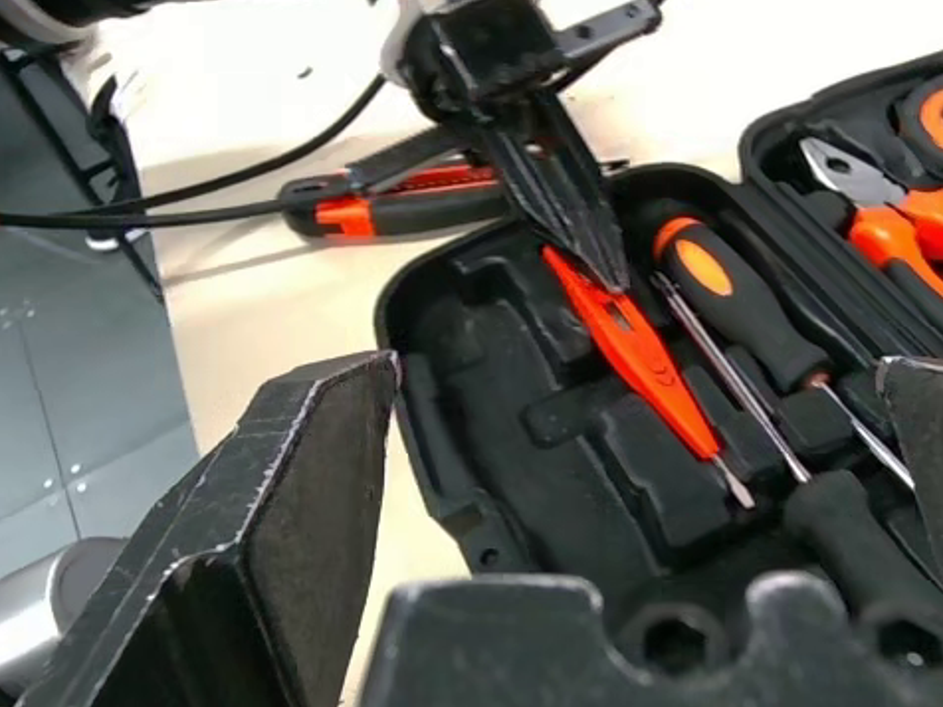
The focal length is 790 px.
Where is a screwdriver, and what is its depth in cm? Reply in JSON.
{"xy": [613, 319], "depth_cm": 26.0}
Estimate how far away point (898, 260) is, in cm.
25.7
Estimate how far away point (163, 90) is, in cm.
43.6
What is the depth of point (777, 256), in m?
0.271
